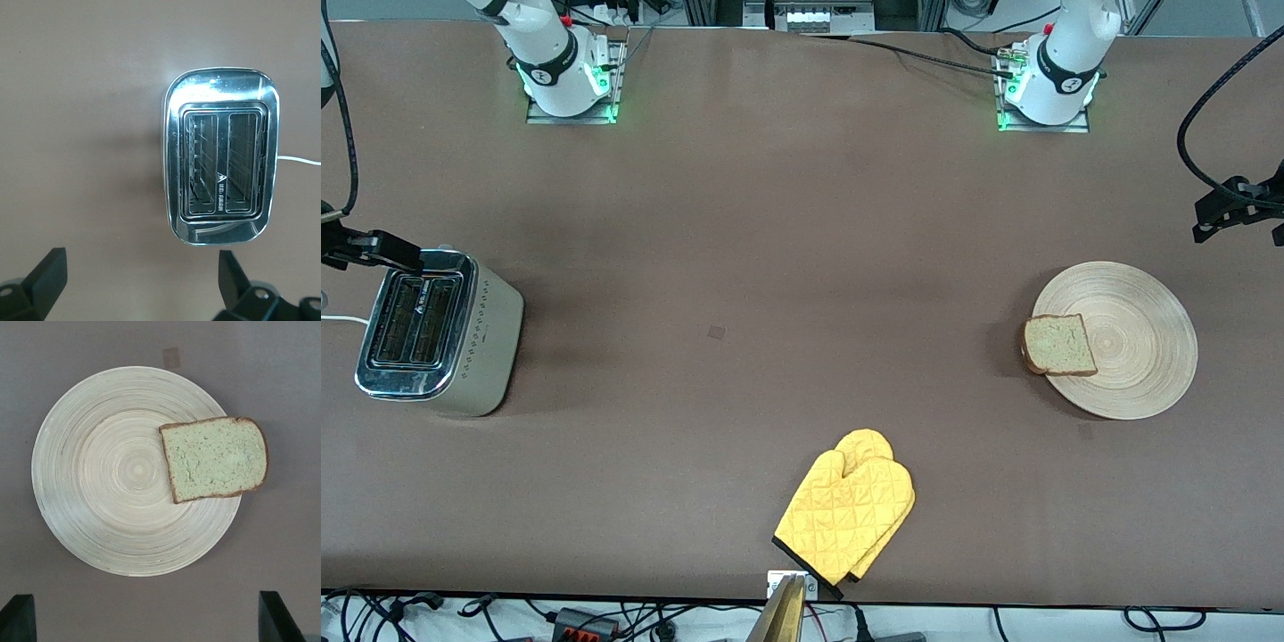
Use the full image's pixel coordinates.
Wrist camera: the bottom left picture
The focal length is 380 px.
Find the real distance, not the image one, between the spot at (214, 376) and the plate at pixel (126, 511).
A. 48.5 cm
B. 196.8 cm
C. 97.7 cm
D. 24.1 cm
D. 24.1 cm
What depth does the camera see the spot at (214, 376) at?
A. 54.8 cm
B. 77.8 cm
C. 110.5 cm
A. 54.8 cm
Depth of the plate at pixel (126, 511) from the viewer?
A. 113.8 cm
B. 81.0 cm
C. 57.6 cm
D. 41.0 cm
C. 57.6 cm
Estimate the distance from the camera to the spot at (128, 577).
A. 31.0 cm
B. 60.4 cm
B. 60.4 cm
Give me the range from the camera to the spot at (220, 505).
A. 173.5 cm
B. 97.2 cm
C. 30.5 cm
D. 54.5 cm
D. 54.5 cm
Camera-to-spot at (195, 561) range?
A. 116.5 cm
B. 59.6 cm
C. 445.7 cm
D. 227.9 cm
B. 59.6 cm
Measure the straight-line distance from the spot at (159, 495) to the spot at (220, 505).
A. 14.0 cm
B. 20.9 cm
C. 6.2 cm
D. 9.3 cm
D. 9.3 cm
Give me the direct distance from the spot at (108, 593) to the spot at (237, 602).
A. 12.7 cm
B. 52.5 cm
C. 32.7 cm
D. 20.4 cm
D. 20.4 cm
